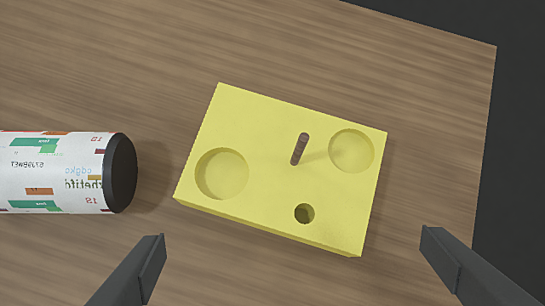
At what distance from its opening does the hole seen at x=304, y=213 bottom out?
About 2.9 centimeters
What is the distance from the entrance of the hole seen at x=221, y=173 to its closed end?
About 1.3 centimeters
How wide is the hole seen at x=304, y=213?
About 1.7 centimeters
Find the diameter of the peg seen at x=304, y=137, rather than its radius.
About 0.7 centimeters
